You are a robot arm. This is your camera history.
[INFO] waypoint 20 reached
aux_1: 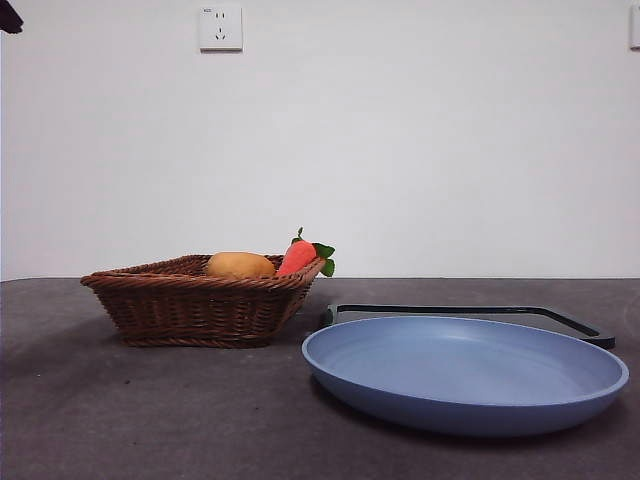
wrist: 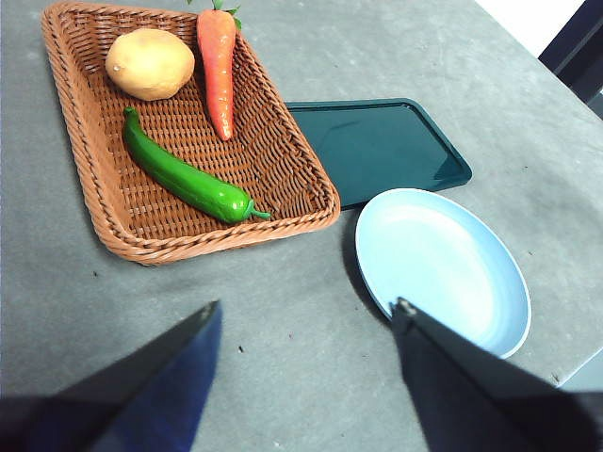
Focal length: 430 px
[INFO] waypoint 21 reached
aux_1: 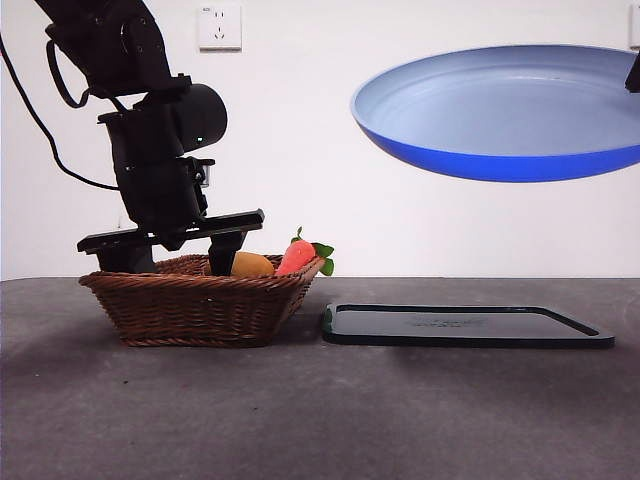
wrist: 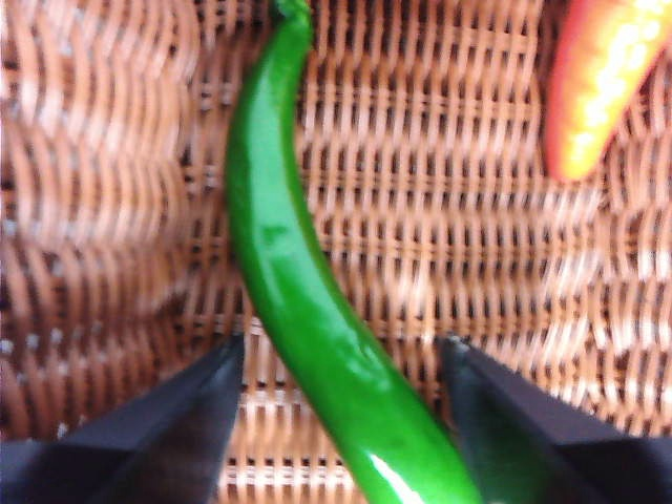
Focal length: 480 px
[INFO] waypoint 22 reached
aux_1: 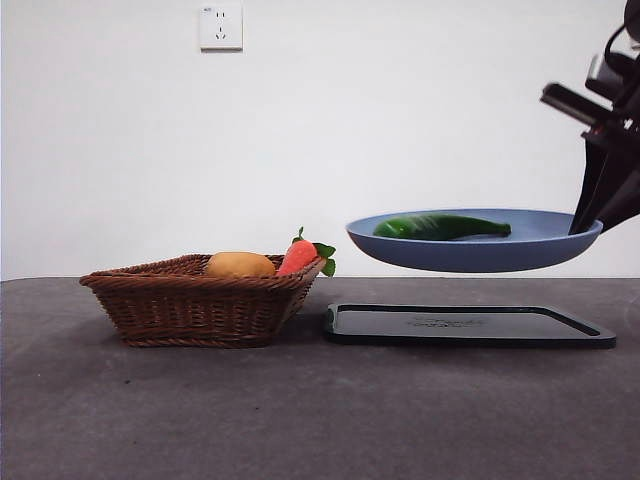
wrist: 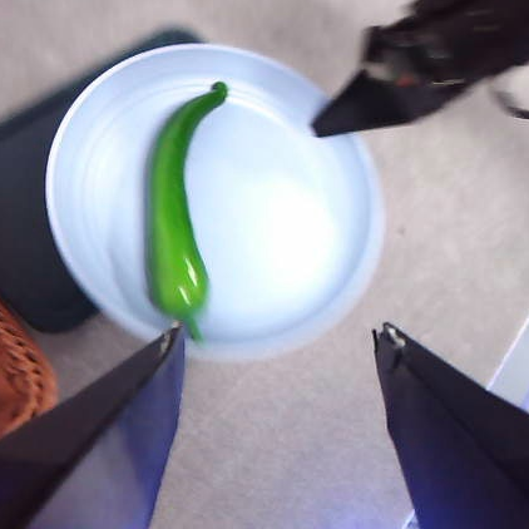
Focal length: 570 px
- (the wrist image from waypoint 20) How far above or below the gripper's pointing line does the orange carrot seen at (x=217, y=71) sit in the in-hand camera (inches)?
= up: 2.6
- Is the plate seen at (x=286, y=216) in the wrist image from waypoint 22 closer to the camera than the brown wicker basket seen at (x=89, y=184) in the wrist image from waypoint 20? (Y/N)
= N
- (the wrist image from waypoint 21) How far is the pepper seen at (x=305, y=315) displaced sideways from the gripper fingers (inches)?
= left: 0.4
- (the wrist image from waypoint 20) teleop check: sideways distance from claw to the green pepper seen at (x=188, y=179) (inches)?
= left: 4.0
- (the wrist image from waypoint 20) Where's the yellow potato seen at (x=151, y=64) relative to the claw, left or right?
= left
